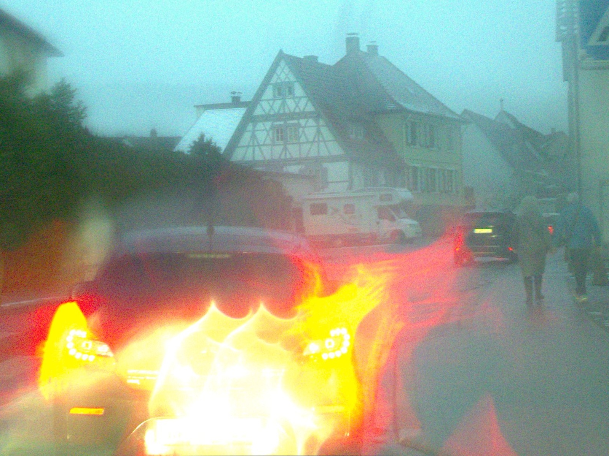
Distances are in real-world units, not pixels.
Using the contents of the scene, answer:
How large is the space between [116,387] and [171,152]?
93.5ft

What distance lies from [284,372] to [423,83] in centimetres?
342

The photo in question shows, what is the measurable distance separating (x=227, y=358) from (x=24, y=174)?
20.1 meters

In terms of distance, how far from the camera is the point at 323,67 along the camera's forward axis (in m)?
76.5

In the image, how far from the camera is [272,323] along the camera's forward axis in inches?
248

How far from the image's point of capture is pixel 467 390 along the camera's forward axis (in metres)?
11.4

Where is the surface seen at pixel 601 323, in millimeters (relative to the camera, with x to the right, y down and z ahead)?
(3923, 1247, 17278)

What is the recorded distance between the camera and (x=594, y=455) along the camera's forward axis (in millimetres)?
8209

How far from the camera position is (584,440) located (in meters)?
8.56

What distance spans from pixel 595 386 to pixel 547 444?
258cm

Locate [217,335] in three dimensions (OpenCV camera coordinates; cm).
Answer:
(-42, 51, 624)

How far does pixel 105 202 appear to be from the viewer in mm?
29147

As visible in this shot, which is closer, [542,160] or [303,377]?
[303,377]

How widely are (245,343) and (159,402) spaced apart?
0.50 metres

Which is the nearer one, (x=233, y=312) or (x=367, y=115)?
(x=233, y=312)

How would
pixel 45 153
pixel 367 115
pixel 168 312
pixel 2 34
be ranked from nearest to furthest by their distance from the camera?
pixel 168 312 → pixel 45 153 → pixel 2 34 → pixel 367 115

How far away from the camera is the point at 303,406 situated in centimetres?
625

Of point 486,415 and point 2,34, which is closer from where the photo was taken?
point 486,415

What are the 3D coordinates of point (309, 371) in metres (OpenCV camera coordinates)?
(0.03, 0.69, 6.35)

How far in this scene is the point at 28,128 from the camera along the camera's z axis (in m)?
26.1

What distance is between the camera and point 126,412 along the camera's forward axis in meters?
6.24

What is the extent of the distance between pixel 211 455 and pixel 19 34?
50682 millimetres

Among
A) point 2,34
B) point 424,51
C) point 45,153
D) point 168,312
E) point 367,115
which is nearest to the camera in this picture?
point 168,312
